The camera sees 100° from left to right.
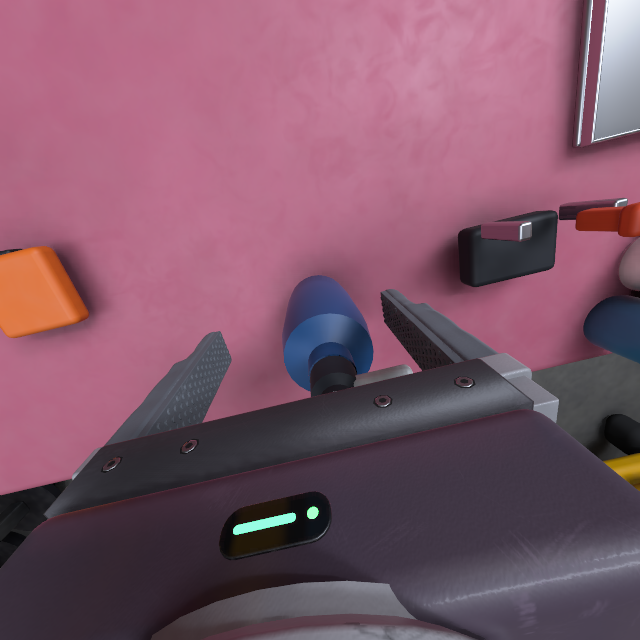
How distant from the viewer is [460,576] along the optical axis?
1.34 inches

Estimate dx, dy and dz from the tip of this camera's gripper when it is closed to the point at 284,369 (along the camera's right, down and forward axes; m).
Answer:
(-0.041, 0.067, 0.204)

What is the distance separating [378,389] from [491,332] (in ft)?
1.296

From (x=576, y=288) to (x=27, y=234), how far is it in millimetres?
704

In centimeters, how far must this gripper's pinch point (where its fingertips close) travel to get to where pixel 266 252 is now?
18.2

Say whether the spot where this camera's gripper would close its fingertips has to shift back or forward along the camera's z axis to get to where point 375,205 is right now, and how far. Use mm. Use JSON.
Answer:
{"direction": "forward", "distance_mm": 138}

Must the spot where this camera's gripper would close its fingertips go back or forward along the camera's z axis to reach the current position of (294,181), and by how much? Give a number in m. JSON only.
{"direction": "forward", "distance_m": 0.124}

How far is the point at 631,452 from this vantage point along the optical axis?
134.5cm

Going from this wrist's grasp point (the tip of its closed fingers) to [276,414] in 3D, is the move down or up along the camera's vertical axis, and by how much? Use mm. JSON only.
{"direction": "down", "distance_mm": 21}

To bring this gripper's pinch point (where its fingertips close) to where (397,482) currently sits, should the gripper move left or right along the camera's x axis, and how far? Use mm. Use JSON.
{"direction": "right", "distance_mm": 25}

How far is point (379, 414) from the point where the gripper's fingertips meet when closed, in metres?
0.126

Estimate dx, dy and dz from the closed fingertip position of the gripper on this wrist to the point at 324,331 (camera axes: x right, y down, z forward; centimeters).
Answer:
(1.4, 0.4, 1.4)

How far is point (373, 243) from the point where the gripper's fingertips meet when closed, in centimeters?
19.9

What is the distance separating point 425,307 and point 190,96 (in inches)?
12.80

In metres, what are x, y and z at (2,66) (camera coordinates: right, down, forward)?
(-0.310, -0.247, 0.261)

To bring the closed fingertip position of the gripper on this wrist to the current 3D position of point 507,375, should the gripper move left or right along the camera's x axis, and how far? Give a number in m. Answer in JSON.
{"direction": "right", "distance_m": 0.067}

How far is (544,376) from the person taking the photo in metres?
1.346

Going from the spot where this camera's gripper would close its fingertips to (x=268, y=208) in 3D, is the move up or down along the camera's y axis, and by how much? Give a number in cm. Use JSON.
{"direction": "up", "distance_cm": 13.7}

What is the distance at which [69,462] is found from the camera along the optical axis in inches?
16.60

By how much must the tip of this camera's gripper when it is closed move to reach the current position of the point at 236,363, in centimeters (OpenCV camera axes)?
(-10.8, 5.7, 19.6)
